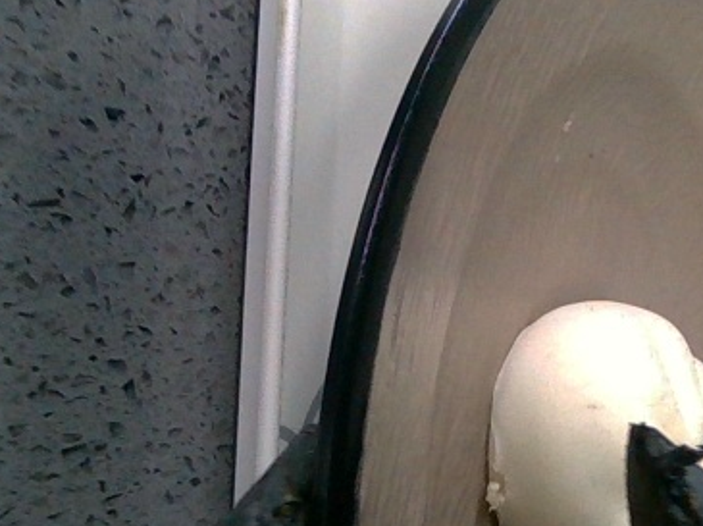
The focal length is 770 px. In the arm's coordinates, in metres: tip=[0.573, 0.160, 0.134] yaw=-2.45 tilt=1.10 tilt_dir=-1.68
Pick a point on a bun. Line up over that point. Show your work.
Bun: pixel (588, 422)
Where the gripper would land: (244, 434)
Offset right in the image ≈ 0.039 m
Offset up in the image ≈ 0.003 m
Image right, in the arm's axes = (cos(yaw), sin(yaw)) = (cos(-2.45), sin(-2.45)) = (-0.770, -0.638)
Image up, in the arm's axes = (-sin(yaw), cos(yaw)) = (0.638, -0.770)
Move = offset right × image right + offset up × image up = 0.039 × (-0.770, -0.638) + 0.003 × (0.638, -0.770) = (-0.028, -0.027) m
Goal = tip + move = (0.573, 0.160) + (-0.028, -0.027) = (0.545, 0.133) m
Length of the move = √((-0.028)² + (-0.027)²) = 0.039 m
Lined up to begin with (within 0.02 m)? 0.039 ≥ 0.02, so no
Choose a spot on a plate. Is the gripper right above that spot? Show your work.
Plate: pixel (598, 133)
Where the gripper would land: (244, 434)
Offset right in the image ≈ 0.066 m
Offset up in the image ≈ 0.064 m
Image right, in the arm's axes = (cos(yaw), sin(yaw)) = (cos(-2.45), sin(-2.45)) = (-0.770, -0.638)
Image up, in the arm's axes = (-sin(yaw), cos(yaw)) = (0.638, -0.770)
Move = offset right × image right + offset up × image up = 0.066 × (-0.770, -0.638) + 0.064 × (0.638, -0.770) = (-0.010, -0.091) m
Goal = tip + move = (0.573, 0.160) + (-0.010, -0.091) = (0.563, 0.069) m
Length of the move = √((-0.010)² + (-0.091)²) = 0.092 m
Lined up (within 0.02 m)? 0.092 ≥ 0.02, so no
